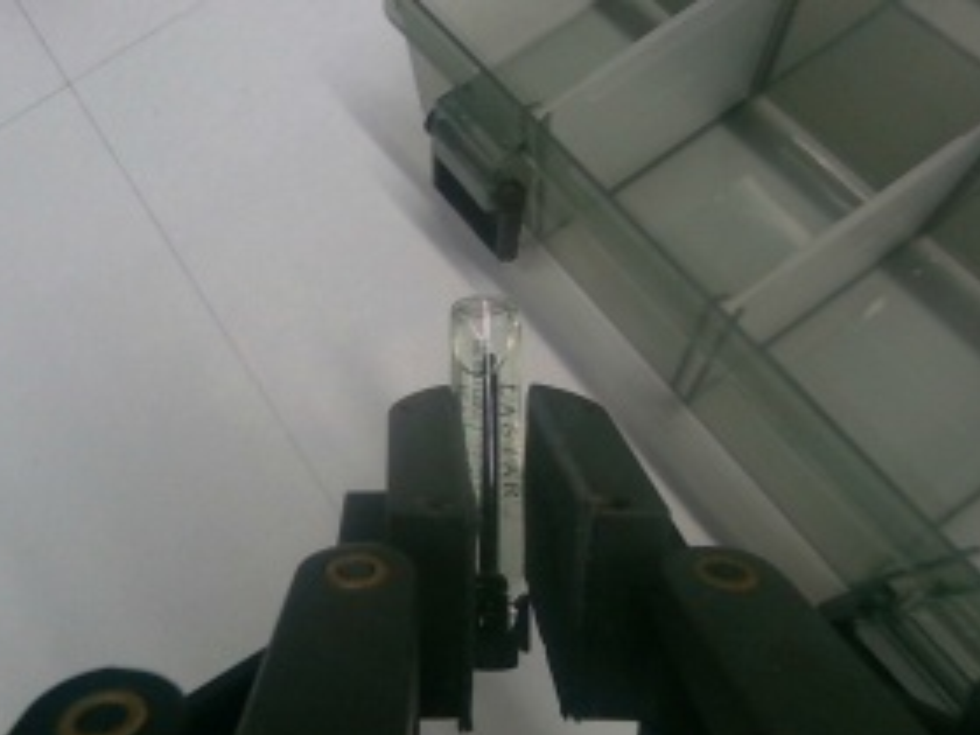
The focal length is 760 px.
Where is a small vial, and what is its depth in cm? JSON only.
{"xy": [484, 316], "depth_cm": 9.2}
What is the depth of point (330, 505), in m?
0.159
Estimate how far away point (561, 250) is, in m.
0.155
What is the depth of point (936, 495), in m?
0.143
